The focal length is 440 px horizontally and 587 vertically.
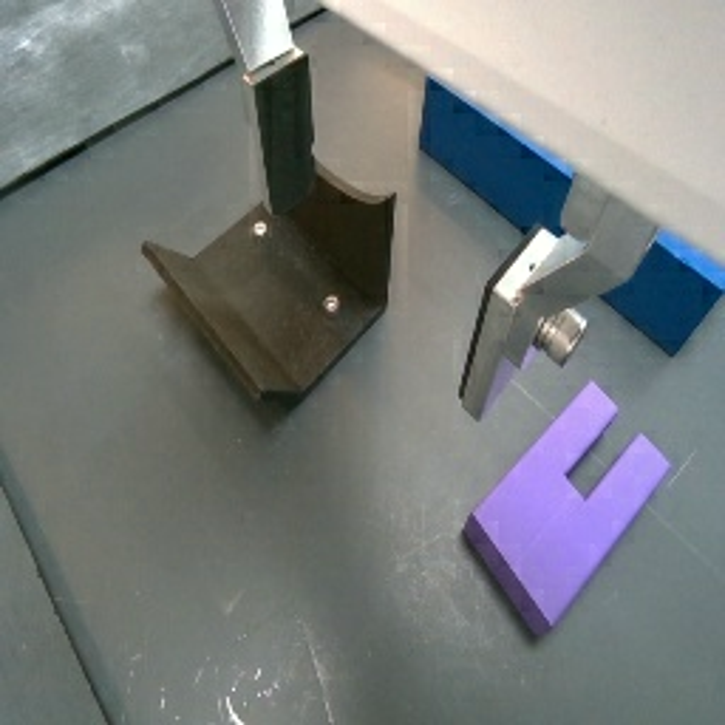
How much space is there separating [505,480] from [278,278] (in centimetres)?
17.6

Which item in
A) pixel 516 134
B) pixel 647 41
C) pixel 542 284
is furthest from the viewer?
pixel 516 134

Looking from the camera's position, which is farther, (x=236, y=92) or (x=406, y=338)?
(x=236, y=92)

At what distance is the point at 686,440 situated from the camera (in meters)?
0.263

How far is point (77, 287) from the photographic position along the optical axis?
1.024ft

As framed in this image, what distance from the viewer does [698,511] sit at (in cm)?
24.4

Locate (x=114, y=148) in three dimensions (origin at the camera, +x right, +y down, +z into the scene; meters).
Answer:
(-0.208, -0.139, 0.380)

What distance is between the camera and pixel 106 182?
36.1 cm

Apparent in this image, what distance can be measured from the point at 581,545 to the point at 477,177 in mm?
223

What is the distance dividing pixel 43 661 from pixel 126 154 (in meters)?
0.302

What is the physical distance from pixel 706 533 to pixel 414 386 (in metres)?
0.170

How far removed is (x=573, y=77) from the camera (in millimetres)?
66

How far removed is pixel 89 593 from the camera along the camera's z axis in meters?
0.224

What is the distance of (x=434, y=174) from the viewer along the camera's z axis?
1.206 ft

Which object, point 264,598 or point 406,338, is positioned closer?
point 264,598

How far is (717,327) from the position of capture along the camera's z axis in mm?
300

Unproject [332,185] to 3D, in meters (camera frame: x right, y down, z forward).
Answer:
(-0.013, -0.082, 0.272)

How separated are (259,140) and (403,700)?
191 mm

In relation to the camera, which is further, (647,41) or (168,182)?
(168,182)

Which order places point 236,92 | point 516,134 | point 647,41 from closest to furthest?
point 647,41, point 516,134, point 236,92

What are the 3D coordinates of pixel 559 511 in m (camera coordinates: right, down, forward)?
(0.104, 0.057, 0.223)

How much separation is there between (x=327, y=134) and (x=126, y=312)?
0.203 meters

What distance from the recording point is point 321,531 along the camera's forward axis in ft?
0.783
